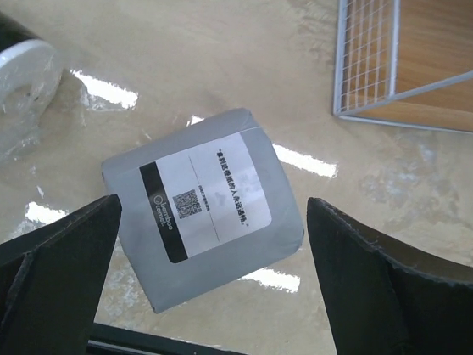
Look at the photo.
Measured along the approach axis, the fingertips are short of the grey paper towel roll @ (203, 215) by 2.4 centimetres.
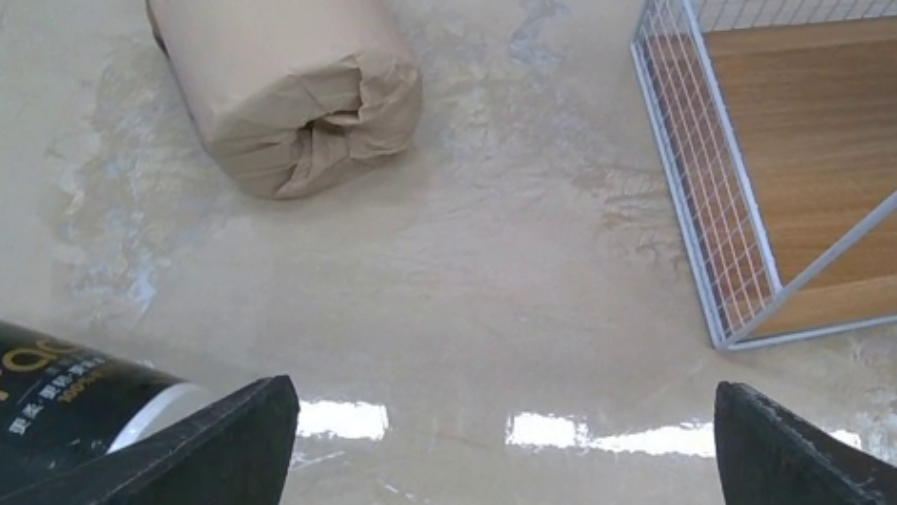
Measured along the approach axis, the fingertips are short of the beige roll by 20.9 centimetres.
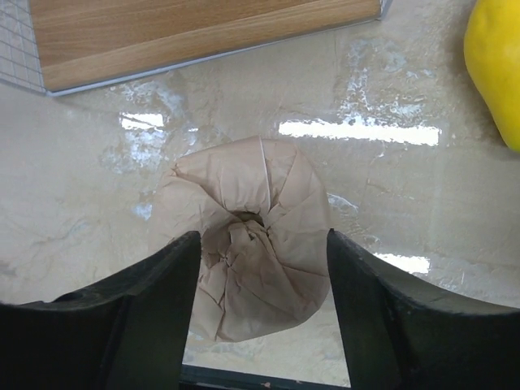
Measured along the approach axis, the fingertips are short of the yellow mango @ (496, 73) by 11.4 centimetres.
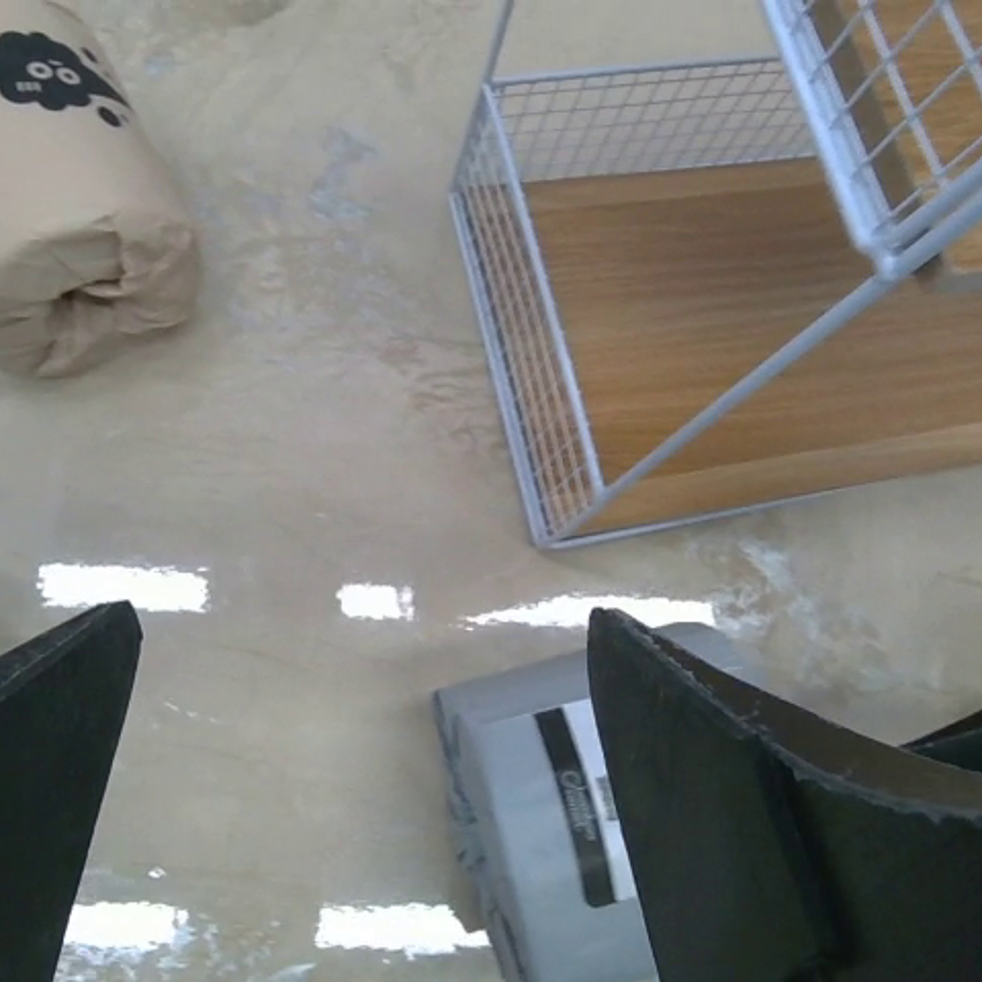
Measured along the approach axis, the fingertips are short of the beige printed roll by 19.3 centimetres.
